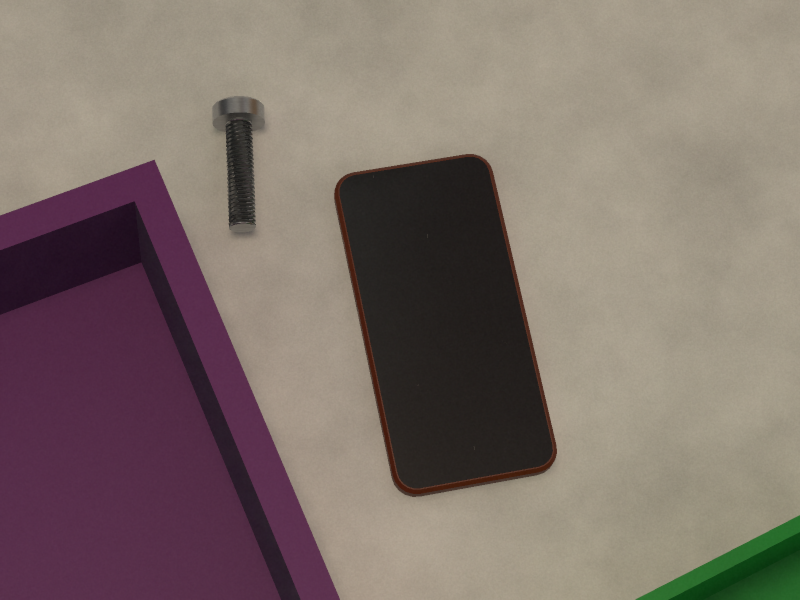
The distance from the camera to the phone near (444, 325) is 93.4 cm.
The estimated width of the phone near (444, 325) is 7.1 cm.
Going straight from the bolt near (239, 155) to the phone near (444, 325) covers 11.5 cm.
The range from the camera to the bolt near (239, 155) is 94.3 cm.
